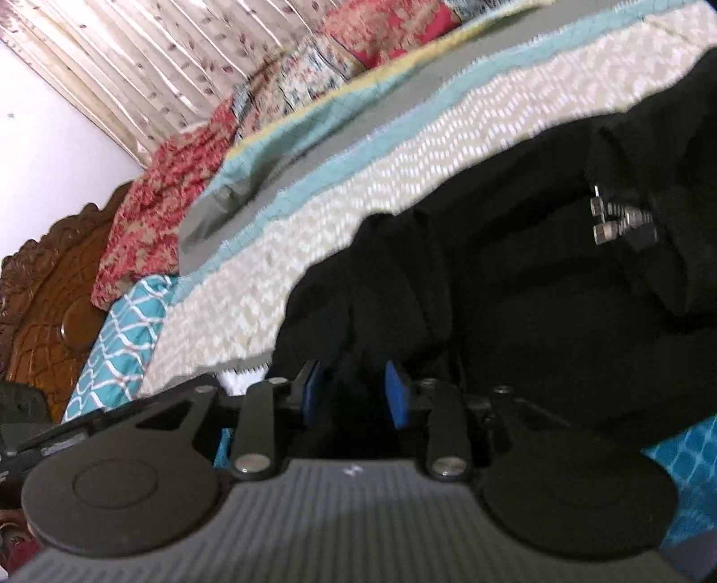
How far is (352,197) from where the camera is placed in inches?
16.36

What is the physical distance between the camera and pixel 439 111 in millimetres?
378

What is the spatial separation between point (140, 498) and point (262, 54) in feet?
4.681

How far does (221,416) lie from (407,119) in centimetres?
46.8

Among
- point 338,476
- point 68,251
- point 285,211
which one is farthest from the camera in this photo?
point 68,251

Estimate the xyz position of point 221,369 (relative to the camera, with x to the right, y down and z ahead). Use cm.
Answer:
(-15.9, 10.0, 38.0)

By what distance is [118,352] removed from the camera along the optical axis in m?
0.689

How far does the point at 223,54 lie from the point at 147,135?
0.549 m

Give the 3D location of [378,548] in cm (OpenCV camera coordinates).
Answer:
(0.4, 3.9, 3.9)

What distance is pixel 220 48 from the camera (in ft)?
3.327

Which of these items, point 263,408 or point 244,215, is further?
point 244,215

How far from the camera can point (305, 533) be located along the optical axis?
42mm

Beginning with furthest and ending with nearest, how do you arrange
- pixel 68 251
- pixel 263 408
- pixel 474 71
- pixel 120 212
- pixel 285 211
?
1. pixel 120 212
2. pixel 68 251
3. pixel 285 211
4. pixel 474 71
5. pixel 263 408

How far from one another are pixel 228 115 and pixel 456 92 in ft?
2.670

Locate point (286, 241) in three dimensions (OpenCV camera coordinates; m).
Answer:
(-0.094, -0.068, 0.474)

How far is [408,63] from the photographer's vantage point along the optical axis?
48.3cm

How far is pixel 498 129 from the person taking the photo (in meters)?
0.268

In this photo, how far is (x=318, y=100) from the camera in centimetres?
58.9

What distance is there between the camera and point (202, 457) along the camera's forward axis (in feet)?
0.182

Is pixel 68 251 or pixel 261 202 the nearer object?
pixel 261 202

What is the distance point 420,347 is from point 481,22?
0.590 metres

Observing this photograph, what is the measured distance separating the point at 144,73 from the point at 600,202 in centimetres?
166.4

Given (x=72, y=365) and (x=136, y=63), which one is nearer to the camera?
(x=72, y=365)
